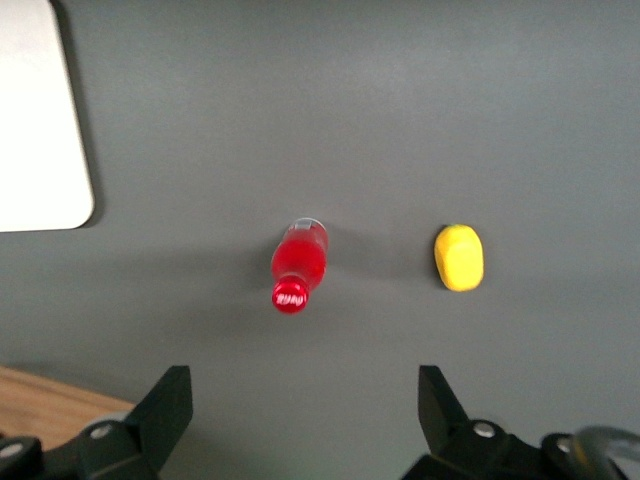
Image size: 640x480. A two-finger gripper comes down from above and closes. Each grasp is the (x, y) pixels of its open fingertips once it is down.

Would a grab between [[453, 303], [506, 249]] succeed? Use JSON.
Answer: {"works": false, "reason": "slips"}

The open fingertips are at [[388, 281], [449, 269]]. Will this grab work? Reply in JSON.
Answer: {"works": false, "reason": "finger_hits_object"}

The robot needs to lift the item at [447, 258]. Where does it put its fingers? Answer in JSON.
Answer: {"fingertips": [[427, 259], [484, 250]]}

